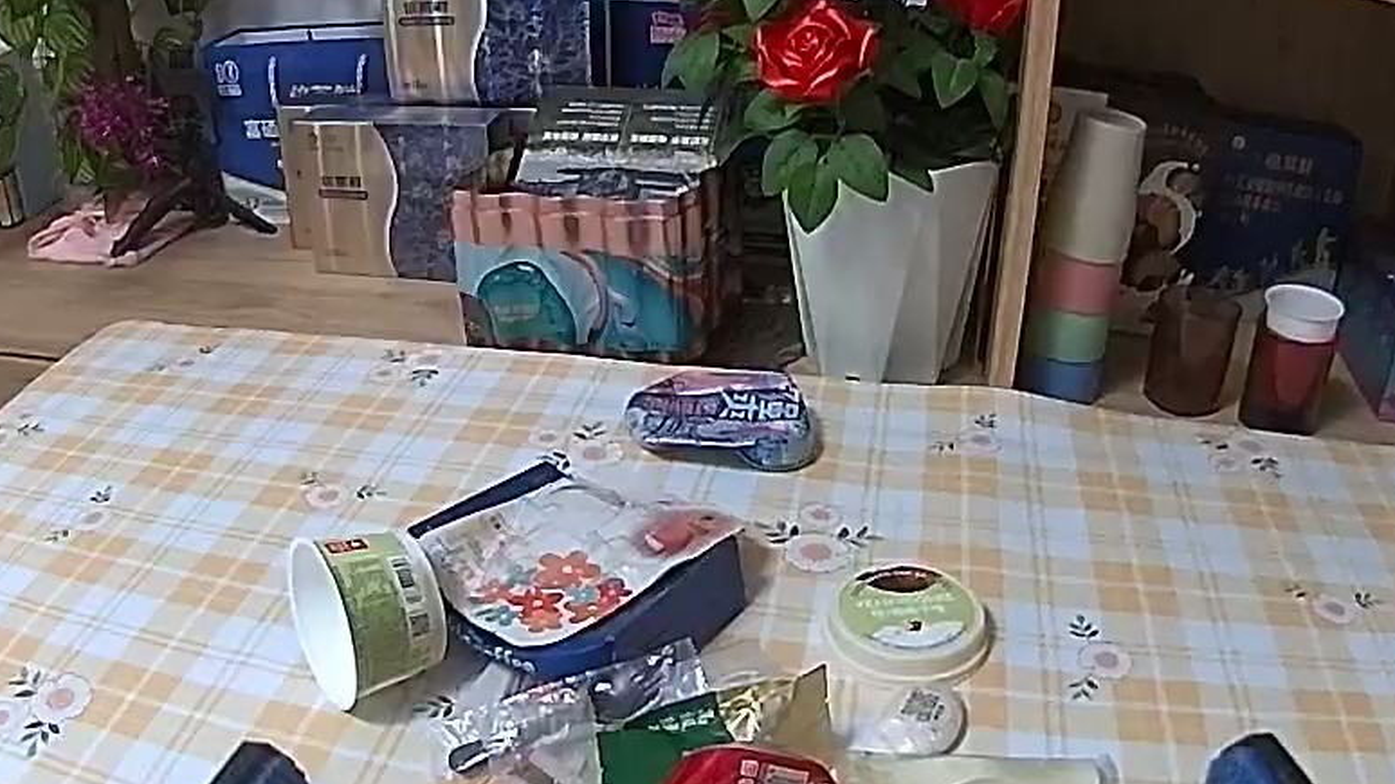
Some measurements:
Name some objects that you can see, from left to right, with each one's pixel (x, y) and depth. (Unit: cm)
- white paper cup: [370, 615], 48.3 cm
- white flower pot: [885, 291], 82.1 cm
- round plastic lid: [894, 624], 56.2 cm
- white paper cup: [1091, 208], 77.3 cm
- blue snack box: [1237, 202], 97.0 cm
- white paper cup: [1293, 312], 79.1 cm

